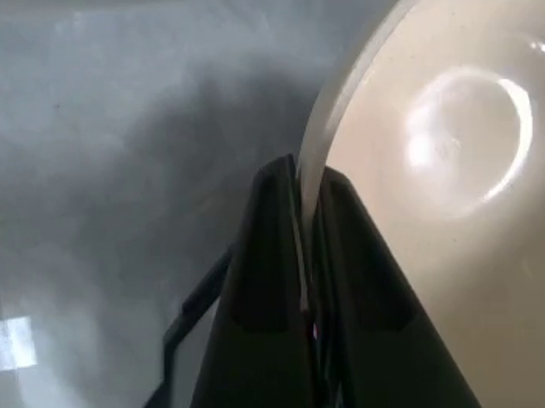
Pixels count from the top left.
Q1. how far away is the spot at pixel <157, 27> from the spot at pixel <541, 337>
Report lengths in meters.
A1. 0.515 m.

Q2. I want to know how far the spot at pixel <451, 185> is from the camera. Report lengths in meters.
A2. 0.178 m.

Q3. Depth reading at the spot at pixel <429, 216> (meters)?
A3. 0.178 m.

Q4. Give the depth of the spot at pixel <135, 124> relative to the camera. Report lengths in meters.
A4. 0.595 m.

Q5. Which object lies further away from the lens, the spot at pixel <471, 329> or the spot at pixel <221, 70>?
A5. The spot at pixel <221, 70>.

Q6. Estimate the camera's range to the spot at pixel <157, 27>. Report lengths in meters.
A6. 0.567 m.

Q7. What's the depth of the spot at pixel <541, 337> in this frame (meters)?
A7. 0.171 m.

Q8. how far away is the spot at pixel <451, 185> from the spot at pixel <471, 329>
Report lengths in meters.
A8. 0.050 m.

